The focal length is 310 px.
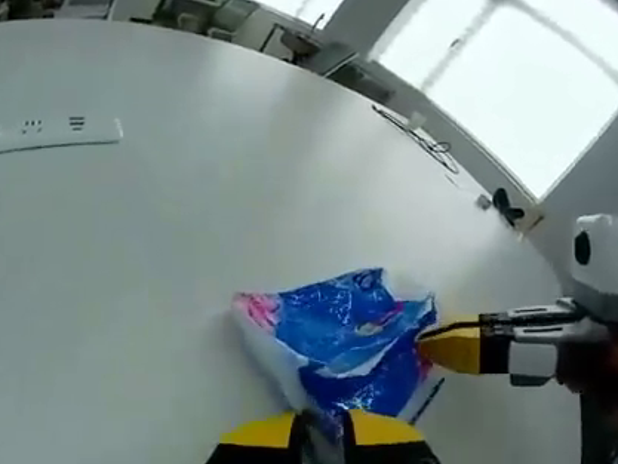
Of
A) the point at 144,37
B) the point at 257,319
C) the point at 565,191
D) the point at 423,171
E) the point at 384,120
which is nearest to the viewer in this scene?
the point at 257,319

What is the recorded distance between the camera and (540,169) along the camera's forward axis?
1.591 meters

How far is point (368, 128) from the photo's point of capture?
719mm

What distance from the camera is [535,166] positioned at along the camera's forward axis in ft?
5.289

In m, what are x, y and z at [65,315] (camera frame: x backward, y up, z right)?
(-0.106, -0.032, -0.111)

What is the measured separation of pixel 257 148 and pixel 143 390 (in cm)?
26.1

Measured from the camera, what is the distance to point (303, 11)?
2.751 meters

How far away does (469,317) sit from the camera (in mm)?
190

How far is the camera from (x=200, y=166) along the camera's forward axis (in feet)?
0.796

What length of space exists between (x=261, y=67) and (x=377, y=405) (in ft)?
2.382

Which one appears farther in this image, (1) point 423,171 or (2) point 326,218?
(1) point 423,171

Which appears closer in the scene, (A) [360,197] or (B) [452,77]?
(A) [360,197]

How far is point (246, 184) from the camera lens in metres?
0.257

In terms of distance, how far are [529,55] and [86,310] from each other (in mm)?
2479

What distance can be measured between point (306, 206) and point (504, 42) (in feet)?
7.692

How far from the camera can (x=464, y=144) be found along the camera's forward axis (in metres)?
1.883

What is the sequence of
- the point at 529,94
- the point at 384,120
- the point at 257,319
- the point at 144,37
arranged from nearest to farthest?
the point at 257,319 → the point at 144,37 → the point at 384,120 → the point at 529,94

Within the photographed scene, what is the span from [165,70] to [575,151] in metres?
2.164

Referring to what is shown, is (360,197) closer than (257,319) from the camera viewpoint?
No

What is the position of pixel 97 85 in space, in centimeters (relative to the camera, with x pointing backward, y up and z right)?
(-25.9, 17.1, -23.3)

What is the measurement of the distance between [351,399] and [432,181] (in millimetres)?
643

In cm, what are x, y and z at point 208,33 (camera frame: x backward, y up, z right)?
(-205.3, 162.4, -81.1)

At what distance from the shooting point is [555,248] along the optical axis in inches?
58.88
